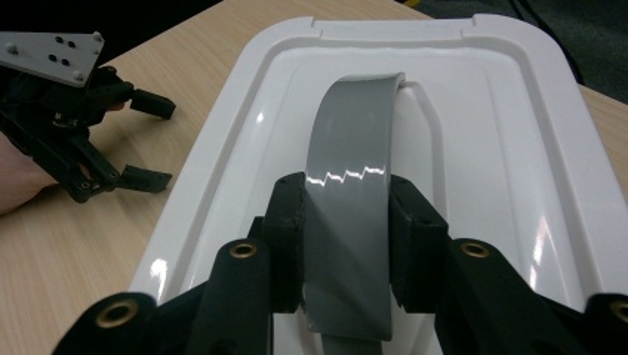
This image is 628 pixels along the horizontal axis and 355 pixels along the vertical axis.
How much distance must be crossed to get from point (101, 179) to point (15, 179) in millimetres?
74

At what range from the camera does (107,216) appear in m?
0.30

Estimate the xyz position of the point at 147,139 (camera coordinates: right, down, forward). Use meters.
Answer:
(-0.177, -0.040, 0.343)

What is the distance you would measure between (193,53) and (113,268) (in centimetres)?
28.1

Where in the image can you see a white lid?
(476, 148)

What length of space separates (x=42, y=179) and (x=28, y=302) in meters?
0.10

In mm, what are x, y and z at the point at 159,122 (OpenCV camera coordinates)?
(-171, -61, 356)

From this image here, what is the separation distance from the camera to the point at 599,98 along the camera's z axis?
1.000ft

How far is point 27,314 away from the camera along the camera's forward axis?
25.4 centimetres

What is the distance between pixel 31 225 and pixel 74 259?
0.07m

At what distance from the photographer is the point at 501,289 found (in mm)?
56

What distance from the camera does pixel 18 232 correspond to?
297 mm

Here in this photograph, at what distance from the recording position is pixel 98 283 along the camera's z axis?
26.2 centimetres

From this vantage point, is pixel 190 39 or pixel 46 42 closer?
pixel 46 42

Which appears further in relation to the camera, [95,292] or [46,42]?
[95,292]

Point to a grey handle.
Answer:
(351,194)

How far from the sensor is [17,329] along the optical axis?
248mm

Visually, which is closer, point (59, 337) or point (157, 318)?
point (157, 318)

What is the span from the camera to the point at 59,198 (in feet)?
1.03
